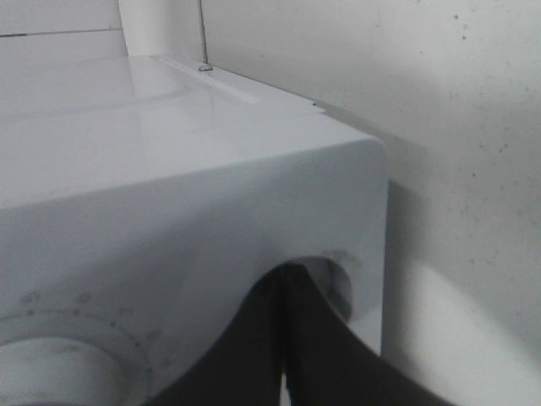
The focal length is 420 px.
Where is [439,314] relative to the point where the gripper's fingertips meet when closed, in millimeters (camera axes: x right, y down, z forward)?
(48, 5, 2)

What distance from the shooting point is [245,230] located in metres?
0.101

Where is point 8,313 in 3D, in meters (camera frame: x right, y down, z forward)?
(-0.051, 0.025, 0.083)

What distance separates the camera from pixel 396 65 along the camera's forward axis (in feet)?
0.424

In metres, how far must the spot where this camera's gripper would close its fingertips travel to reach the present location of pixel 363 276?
0.027

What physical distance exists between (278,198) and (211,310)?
32 mm

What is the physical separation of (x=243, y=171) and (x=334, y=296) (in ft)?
0.159

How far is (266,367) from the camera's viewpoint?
0.071 m

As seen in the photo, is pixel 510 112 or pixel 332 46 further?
pixel 332 46

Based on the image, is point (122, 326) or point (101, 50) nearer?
point (122, 326)

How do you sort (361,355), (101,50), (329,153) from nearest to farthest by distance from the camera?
(361,355), (329,153), (101,50)

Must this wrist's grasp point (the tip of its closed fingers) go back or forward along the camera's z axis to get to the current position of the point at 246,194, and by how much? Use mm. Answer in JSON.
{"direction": "back", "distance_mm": 21}

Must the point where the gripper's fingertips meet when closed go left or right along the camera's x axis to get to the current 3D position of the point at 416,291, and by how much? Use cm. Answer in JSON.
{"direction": "right", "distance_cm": 4.4}

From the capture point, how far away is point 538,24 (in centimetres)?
8.5

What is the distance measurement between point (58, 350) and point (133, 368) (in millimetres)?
18

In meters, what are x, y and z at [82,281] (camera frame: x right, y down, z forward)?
(-0.039, 0.019, 0.088)

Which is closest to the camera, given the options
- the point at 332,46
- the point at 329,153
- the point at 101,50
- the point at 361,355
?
the point at 361,355

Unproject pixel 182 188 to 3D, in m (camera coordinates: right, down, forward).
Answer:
(-0.020, 0.000, 0.093)

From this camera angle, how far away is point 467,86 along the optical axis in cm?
10.4

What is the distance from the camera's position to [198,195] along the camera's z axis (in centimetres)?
9.4

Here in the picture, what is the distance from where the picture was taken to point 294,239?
0.108 m

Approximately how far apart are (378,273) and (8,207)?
0.307ft

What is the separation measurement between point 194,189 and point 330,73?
0.305 ft

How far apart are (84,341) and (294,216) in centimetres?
5.4

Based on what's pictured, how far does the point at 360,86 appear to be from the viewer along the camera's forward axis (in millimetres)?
148

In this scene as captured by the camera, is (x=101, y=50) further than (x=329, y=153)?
Yes

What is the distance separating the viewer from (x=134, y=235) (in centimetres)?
9.0
